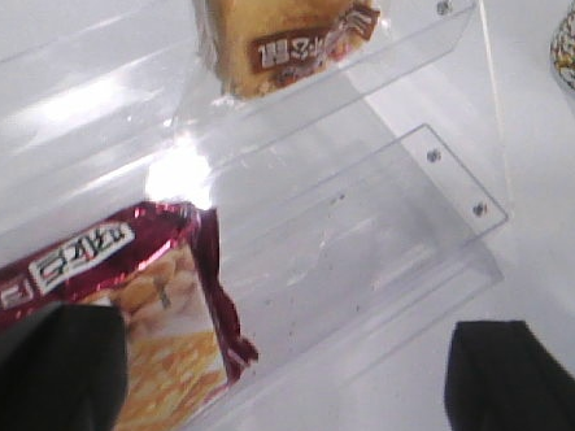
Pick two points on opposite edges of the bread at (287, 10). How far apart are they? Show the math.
Physical size ≈ 8.2 cm
Edge pixels: (195, 14), (379, 8)
Apparent size = √((379 − 195)² + (14 − 8)²) = 184 px
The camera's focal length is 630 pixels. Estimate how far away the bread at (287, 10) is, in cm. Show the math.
Distance = focal length × physical size ÷ apparent size = 630 × 8.2 ÷ 184 = 28.1 cm
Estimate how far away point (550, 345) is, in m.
0.375
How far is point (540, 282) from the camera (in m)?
0.394
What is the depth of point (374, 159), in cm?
42.6
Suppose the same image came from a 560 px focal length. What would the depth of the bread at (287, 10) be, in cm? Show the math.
Distance = focal length × physical size ÷ apparent size = 560 × 8.2 ÷ 184 = 25.0 cm
